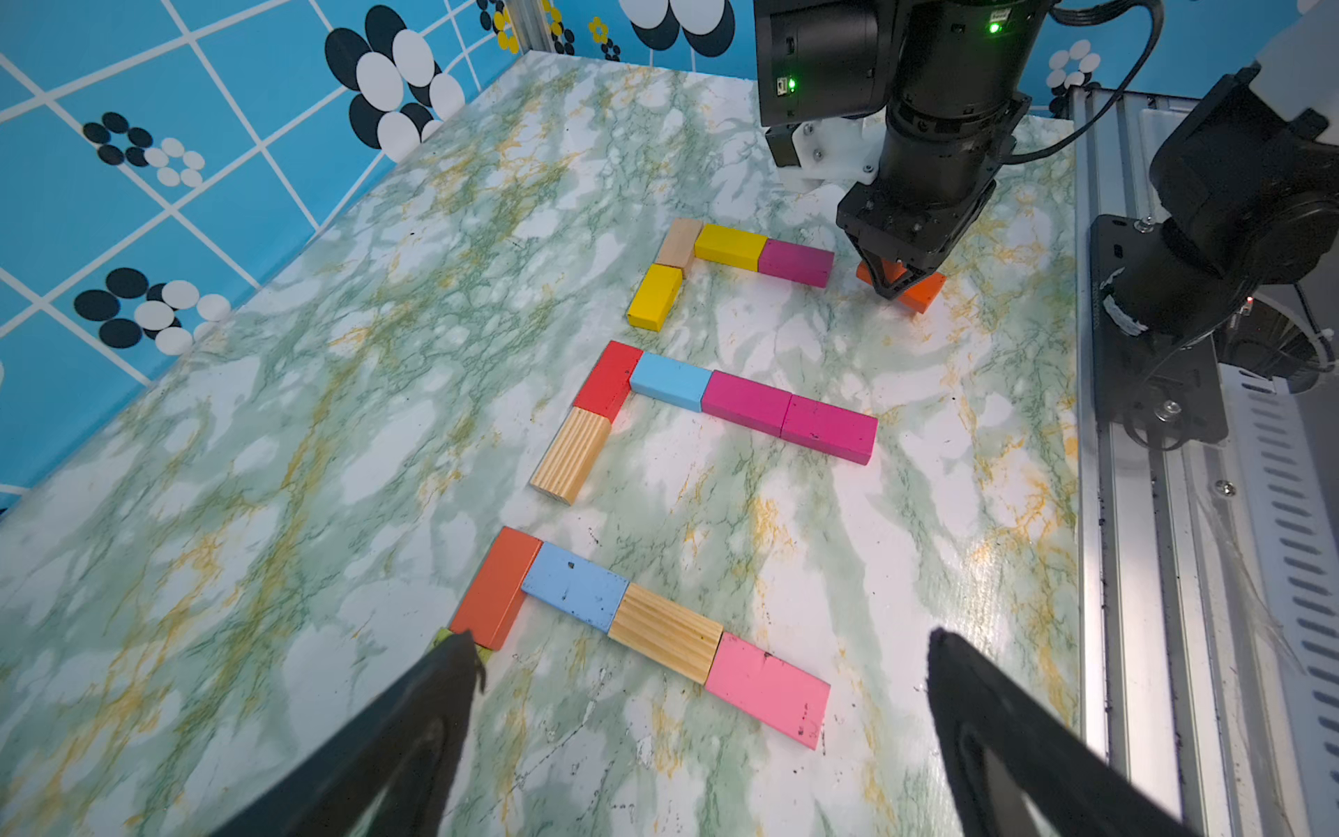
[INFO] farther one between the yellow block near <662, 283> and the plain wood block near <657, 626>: The yellow block
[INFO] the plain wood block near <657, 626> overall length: 2.3 in
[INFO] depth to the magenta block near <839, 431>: 12.5 in
